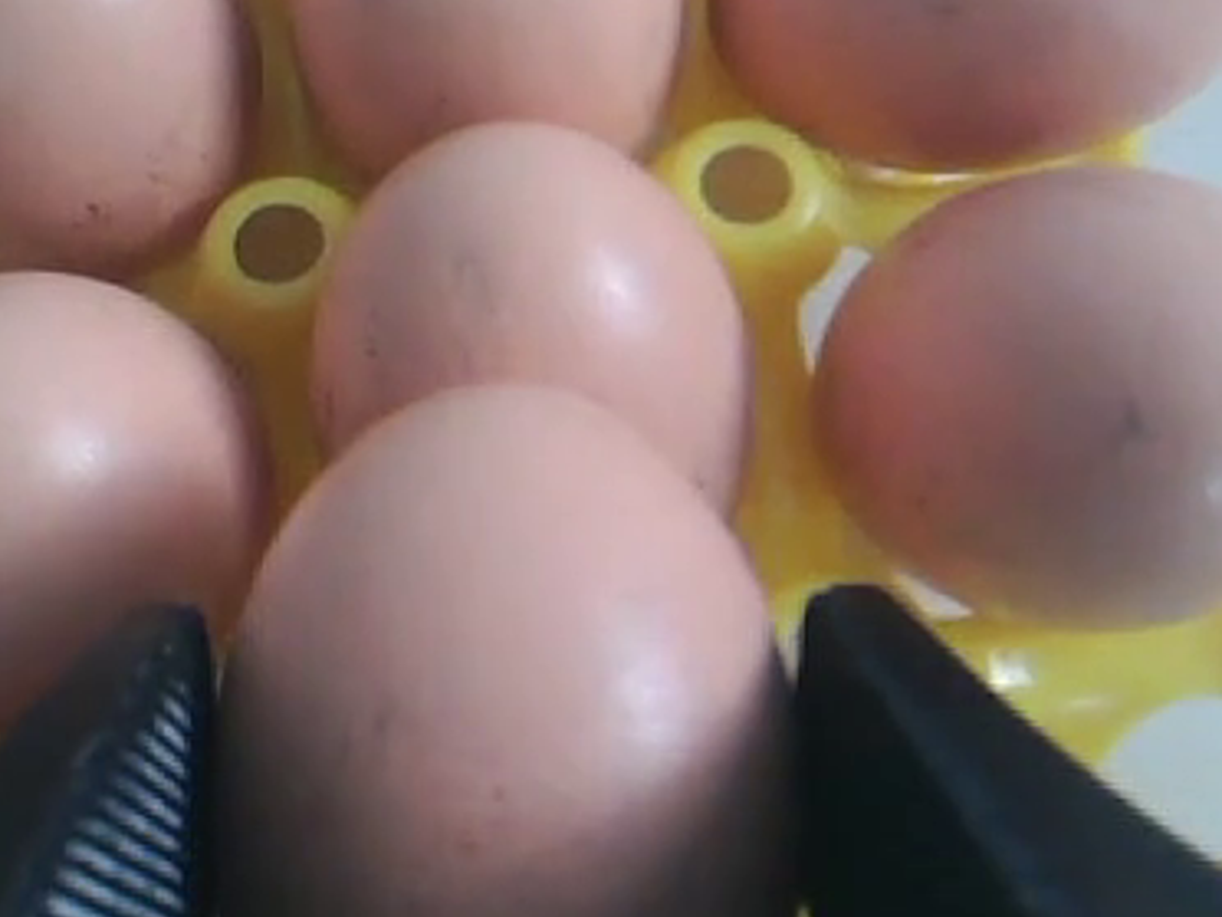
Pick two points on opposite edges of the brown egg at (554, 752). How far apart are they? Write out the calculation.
True size ≈ 3.7 cm
Edge pixels: (218, 752), (786, 752)
Apparent size = 786 - 218 = 568 px
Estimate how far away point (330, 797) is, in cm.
9.7
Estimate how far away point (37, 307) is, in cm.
14.3
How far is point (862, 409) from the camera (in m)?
0.139
